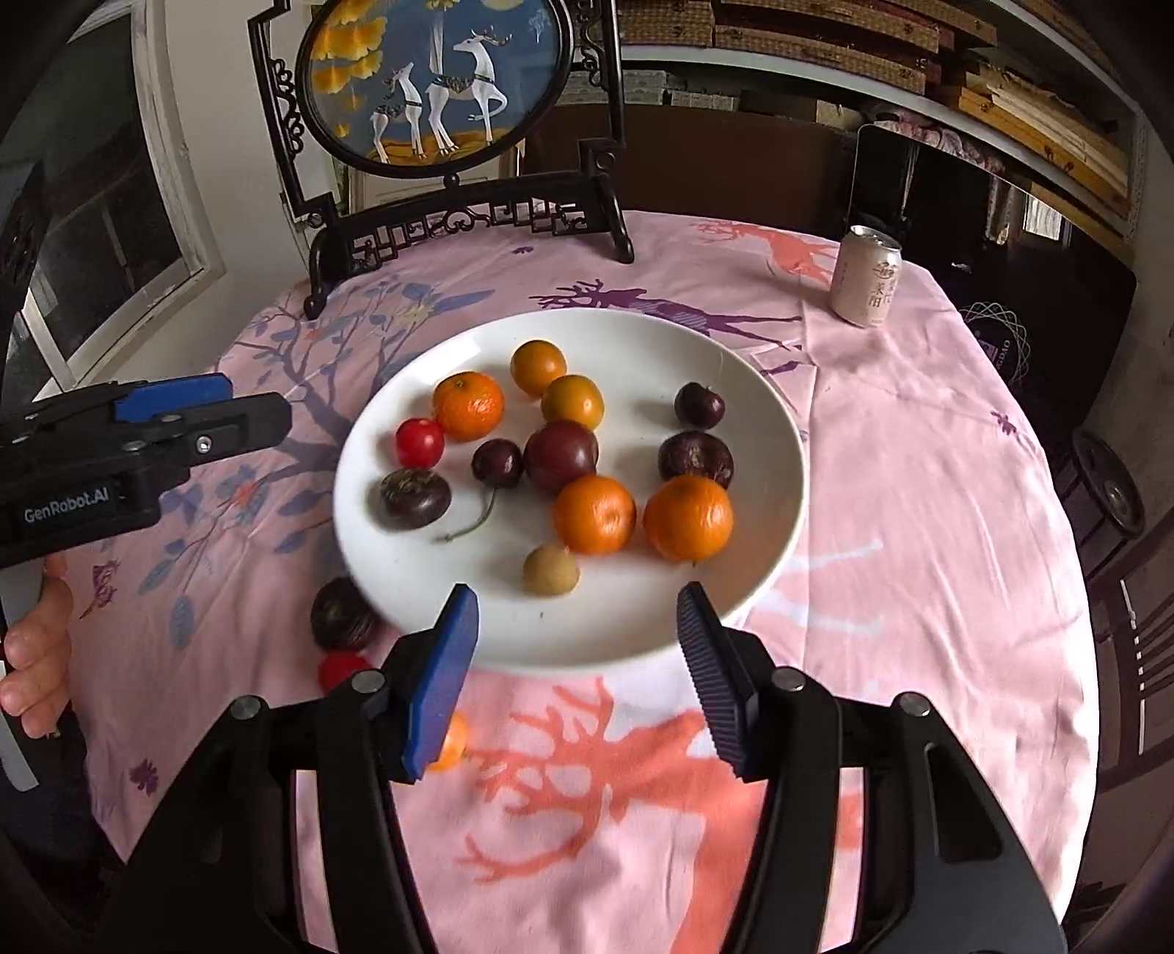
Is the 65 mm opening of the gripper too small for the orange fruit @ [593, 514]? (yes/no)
No
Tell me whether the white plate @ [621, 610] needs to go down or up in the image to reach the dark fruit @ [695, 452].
up
